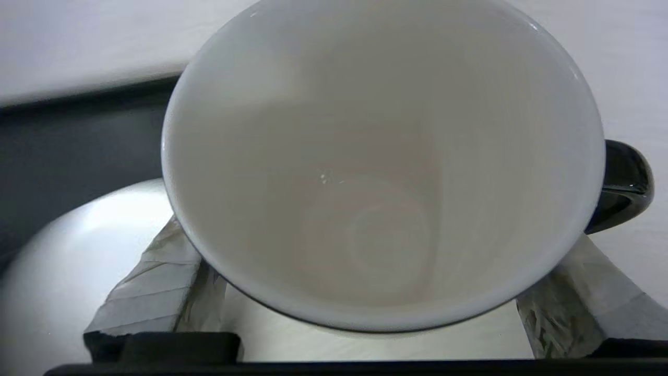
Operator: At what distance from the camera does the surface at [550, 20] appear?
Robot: 0.244 meters
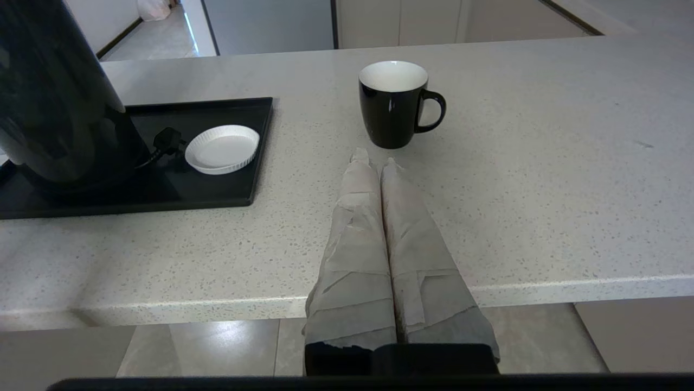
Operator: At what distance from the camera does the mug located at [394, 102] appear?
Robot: 0.427 meters
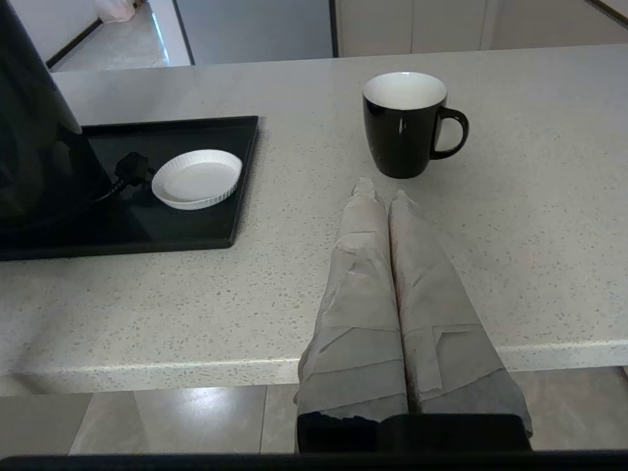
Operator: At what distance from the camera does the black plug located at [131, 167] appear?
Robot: 0.492 meters
